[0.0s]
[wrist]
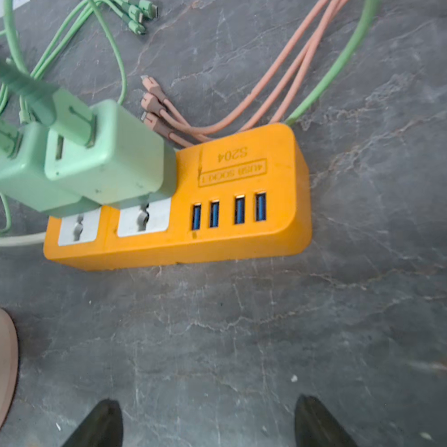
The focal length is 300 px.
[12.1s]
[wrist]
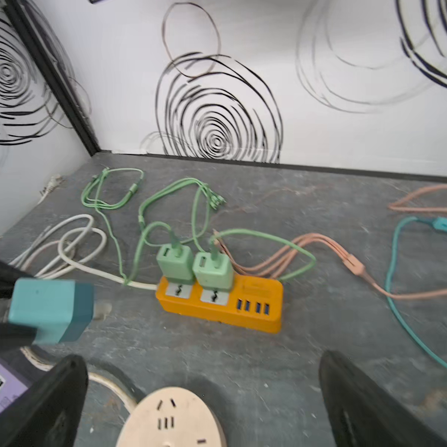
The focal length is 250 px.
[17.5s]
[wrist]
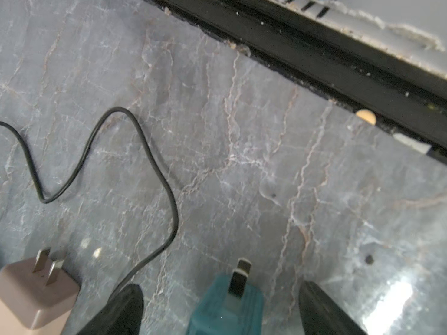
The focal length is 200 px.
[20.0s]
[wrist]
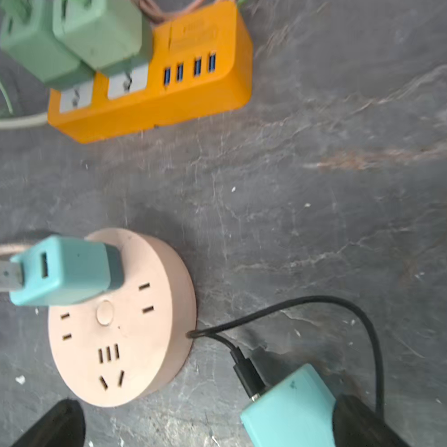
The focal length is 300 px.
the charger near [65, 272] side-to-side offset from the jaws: 6.6 centimetres to the left
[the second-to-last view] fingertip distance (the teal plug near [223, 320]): 1.6 centimetres
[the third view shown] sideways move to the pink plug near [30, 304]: 10.5 centimetres to the left
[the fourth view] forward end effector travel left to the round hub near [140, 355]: 6.3 centimetres
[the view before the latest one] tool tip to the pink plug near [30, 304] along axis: 1.0 centimetres
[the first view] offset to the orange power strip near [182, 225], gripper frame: 1.0 centimetres to the left, 2.9 centimetres up and 6.9 centimetres forward
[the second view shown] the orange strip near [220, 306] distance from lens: 29.6 centimetres
